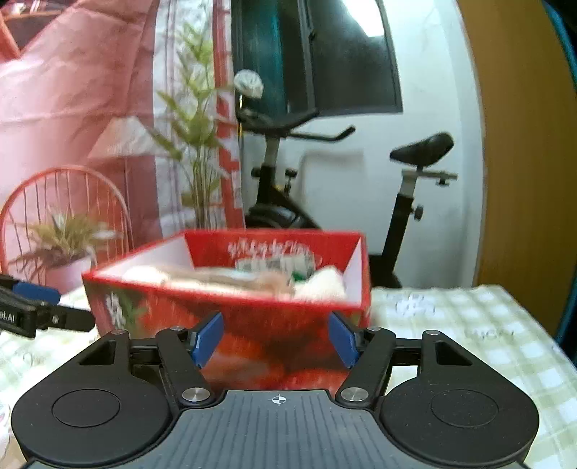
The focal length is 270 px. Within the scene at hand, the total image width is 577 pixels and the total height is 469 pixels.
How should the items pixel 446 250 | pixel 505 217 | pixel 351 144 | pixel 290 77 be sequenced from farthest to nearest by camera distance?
pixel 290 77, pixel 351 144, pixel 446 250, pixel 505 217

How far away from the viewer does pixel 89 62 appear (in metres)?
0.475

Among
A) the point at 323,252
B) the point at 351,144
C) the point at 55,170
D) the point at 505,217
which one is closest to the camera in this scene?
the point at 323,252

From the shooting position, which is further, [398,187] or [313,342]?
[398,187]

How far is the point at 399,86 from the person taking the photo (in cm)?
101.0

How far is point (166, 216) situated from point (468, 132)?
3.833 ft

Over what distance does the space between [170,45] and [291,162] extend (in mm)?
873

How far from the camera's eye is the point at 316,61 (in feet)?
4.172

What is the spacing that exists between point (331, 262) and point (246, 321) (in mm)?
228

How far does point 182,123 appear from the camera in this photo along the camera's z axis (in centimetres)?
81.0

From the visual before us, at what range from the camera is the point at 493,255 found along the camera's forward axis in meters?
0.478

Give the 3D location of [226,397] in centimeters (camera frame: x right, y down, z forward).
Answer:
(-1.1, 3.4, 5.6)

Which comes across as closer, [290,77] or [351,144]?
[351,144]

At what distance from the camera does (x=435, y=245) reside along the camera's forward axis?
1.080m

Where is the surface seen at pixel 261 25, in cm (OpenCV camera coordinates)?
(-10.2, -162.5, 142.1)

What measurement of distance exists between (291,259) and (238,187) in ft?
2.452

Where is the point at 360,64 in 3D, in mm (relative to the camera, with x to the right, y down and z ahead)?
(460, -1020, 1149)

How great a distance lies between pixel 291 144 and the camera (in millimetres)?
1364

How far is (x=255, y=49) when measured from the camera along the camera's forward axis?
58.90 inches

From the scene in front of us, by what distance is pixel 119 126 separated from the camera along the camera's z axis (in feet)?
2.046

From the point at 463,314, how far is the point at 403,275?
35.34 inches

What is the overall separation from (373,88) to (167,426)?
1.524 metres

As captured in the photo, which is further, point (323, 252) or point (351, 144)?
point (351, 144)
